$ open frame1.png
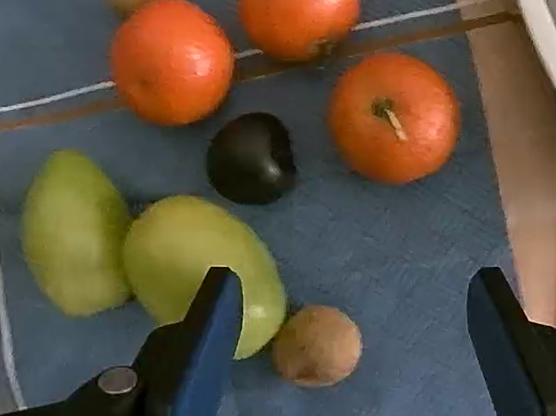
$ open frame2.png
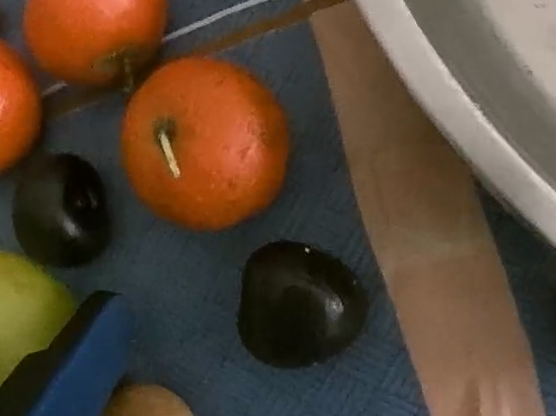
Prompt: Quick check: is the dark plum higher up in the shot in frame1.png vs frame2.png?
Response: yes

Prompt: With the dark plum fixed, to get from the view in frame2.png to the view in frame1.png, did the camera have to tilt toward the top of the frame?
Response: no

